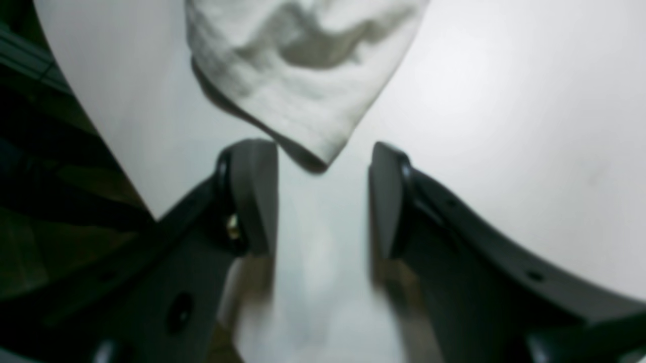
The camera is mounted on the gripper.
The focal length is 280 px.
What depth does the camera see the surface at (589, 17) at (millimeters)?
approximately 113 mm
Tell me the distance from the camera to the surface at (640, 208). I need it in millimeters.
approximately 92 mm
Next: the surface at (537, 48) or the surface at (236, 189), which is closer to the camera?
the surface at (236, 189)
So how far away from us is the surface at (183, 180) in this picture (millimeters)?
approximately 160 mm
